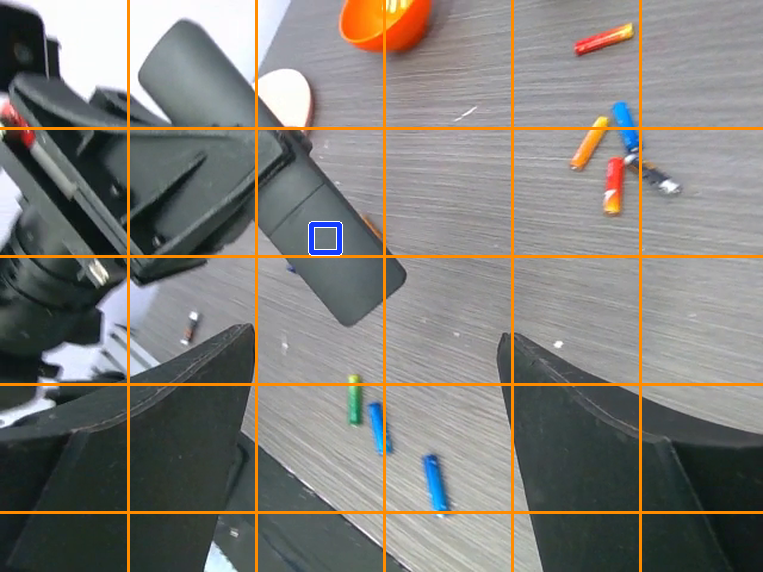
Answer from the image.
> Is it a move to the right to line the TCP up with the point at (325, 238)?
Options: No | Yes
No
